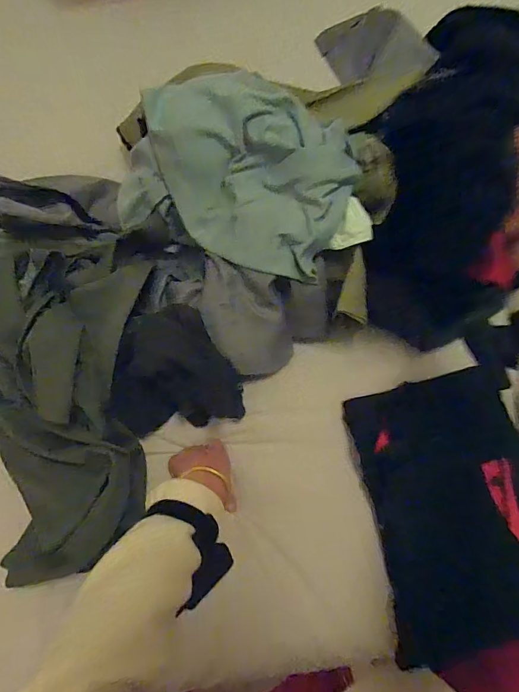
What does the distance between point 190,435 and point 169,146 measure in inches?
15.60

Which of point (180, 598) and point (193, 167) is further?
point (193, 167)

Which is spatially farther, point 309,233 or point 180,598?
point 309,233

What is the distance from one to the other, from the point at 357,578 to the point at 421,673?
0.12 meters

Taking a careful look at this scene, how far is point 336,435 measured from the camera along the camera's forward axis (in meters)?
0.56

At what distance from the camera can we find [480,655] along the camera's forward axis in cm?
47.5

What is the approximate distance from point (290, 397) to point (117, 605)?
1.032 feet

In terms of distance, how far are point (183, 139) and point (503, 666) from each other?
0.77 m

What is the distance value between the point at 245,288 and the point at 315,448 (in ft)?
0.80

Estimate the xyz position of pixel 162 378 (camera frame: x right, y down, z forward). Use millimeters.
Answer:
(-127, 43, 510)

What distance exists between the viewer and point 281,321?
1.719ft

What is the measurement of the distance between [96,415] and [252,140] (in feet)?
1.31

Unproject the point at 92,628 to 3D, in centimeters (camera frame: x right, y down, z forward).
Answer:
(-13.9, 23.6, 32.6)

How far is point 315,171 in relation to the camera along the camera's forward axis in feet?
1.59

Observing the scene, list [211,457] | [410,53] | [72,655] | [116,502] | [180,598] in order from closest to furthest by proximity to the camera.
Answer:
[72,655] → [180,598] → [116,502] → [211,457] → [410,53]

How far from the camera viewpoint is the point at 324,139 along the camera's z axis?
1.612 feet

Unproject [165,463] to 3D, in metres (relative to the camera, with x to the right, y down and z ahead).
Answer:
(-0.129, 0.163, 0.539)

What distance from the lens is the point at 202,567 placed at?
1.269ft

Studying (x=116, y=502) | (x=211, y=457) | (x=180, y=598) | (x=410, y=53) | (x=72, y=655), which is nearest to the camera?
(x=72, y=655)

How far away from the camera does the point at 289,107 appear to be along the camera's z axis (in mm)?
492

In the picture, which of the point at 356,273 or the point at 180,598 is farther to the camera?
the point at 356,273

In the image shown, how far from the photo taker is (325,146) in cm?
48.8

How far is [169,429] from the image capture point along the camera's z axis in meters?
0.55
